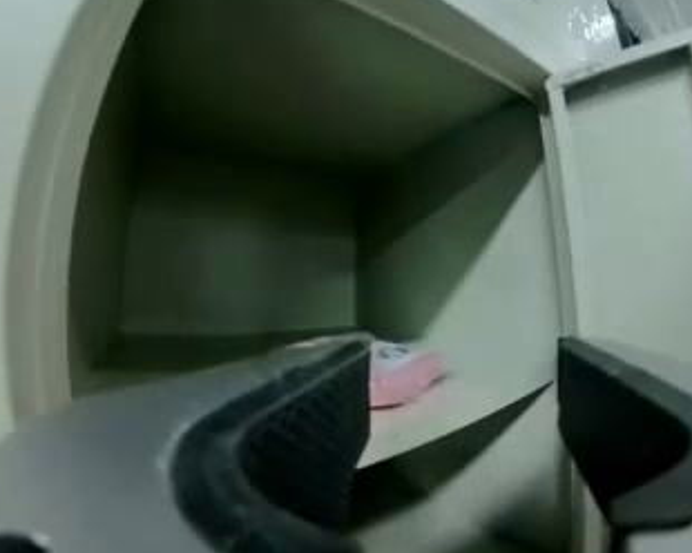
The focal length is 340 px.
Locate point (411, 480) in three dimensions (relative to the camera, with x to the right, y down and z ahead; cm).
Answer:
(6.7, 26.5, 42.3)

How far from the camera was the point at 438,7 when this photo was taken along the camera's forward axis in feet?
0.422

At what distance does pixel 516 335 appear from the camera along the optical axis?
266mm

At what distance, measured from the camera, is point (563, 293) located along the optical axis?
0.621ft

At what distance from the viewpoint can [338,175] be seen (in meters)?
0.501

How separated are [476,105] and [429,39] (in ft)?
0.349

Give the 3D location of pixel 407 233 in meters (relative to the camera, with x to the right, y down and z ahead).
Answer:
(0.073, -0.052, 0.408)

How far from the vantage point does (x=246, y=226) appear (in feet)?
1.553

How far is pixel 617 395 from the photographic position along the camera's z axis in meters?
0.069

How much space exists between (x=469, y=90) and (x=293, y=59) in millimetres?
127

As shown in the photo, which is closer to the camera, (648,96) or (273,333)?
(648,96)

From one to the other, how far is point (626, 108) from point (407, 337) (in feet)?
1.130

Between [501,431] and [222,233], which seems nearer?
[501,431]

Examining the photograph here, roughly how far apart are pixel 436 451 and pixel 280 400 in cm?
35.4

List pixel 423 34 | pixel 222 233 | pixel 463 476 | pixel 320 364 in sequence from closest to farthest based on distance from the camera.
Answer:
1. pixel 320 364
2. pixel 423 34
3. pixel 463 476
4. pixel 222 233

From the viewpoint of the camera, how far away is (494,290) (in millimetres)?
287

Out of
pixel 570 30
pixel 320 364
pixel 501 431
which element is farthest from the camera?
pixel 501 431

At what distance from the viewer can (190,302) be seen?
1.484ft

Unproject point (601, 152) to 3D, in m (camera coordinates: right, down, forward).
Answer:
(0.157, -0.072, 0.158)

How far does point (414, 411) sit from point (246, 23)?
22.5cm

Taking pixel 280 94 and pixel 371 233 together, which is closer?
pixel 280 94

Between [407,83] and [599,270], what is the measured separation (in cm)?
18.3

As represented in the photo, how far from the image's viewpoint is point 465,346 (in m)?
0.326
